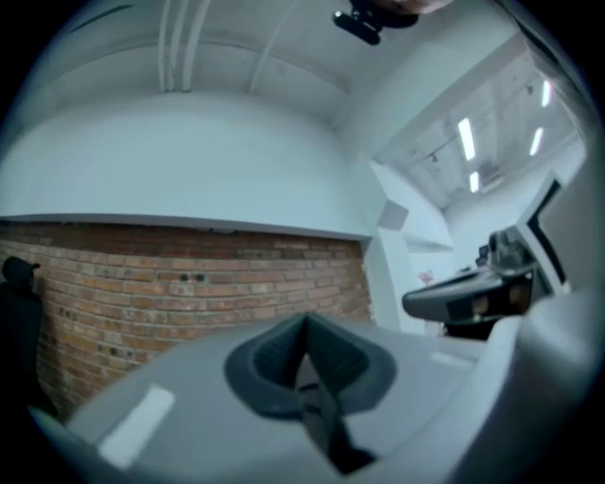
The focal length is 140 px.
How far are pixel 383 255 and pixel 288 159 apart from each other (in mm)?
917

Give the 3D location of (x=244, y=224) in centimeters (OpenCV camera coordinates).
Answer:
(-26.0, -7.9, 59.8)

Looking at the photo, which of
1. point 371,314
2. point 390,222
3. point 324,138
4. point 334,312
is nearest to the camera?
point 334,312

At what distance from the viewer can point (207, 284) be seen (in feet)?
1.754

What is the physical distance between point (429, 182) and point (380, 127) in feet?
9.655

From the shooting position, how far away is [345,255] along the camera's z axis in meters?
0.963

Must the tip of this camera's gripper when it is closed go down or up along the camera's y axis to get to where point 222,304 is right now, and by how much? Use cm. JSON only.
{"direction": "down", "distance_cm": 21.8}

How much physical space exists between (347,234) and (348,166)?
2.570ft

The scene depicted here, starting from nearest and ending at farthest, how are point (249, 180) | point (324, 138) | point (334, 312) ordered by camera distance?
point (249, 180) < point (334, 312) < point (324, 138)

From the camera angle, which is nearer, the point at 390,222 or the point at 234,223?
the point at 234,223

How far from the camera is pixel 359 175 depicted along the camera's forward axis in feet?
3.492

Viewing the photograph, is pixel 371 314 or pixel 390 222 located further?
pixel 390 222

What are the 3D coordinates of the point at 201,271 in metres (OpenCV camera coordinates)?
(-0.446, 0.131, 0.541)

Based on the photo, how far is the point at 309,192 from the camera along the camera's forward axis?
83.6 centimetres

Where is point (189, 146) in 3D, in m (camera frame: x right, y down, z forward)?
(-0.619, -0.521, 0.561)

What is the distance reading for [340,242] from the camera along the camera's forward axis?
0.986 m

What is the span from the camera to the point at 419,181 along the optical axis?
2596 mm

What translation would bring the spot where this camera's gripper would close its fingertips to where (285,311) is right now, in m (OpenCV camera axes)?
(-0.092, 0.287, 0.540)

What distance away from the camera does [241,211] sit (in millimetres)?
585

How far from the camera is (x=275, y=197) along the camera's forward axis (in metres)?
0.700

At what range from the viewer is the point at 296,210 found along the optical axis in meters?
0.732

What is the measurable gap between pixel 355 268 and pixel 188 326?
39.79 inches

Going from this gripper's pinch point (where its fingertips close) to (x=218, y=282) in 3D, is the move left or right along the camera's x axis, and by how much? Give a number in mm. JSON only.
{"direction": "left", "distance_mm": 380}

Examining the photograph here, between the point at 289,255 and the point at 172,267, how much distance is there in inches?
22.53

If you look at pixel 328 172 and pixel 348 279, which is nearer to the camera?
pixel 348 279

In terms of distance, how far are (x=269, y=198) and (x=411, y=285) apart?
3.820 ft

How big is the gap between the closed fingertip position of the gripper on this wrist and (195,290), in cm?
62.7
